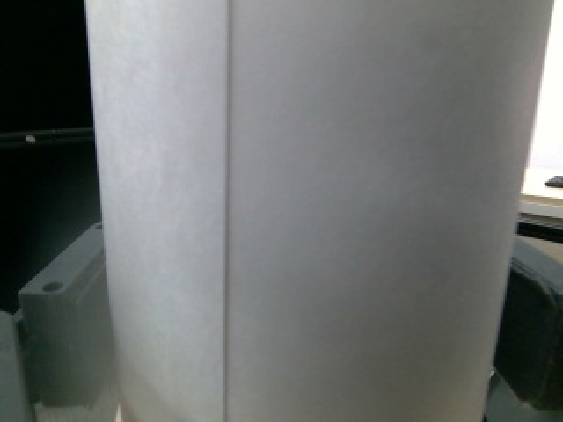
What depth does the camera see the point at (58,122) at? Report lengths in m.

1.037

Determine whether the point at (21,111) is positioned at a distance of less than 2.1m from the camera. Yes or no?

yes

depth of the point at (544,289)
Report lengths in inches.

2.7

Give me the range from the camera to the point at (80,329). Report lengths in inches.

2.6

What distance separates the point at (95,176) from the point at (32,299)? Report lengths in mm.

1193

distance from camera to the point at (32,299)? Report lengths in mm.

61

